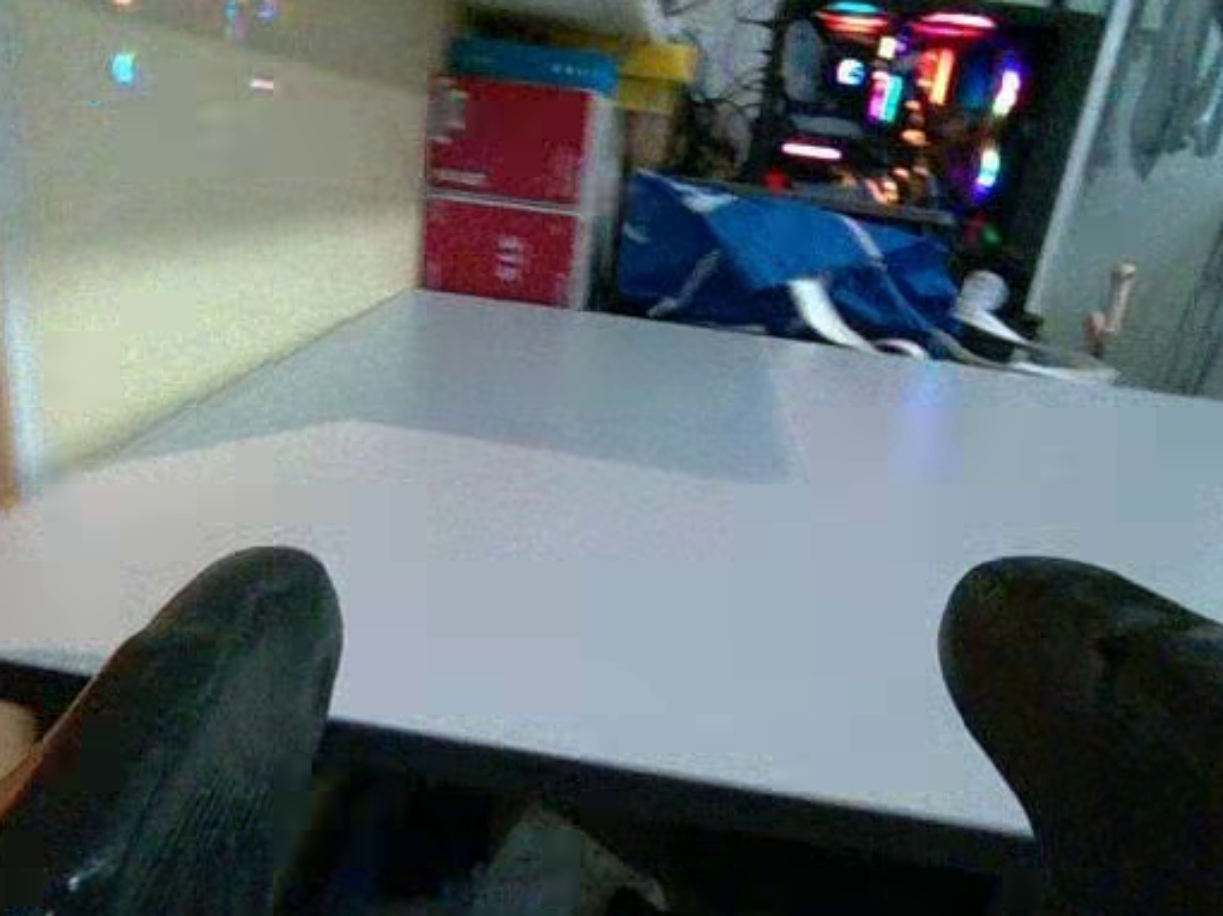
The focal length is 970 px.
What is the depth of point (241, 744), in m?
0.074
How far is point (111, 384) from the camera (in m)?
0.453
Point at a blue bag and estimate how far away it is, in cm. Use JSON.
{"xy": [773, 269], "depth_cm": 97.4}
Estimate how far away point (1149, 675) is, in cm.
7.3
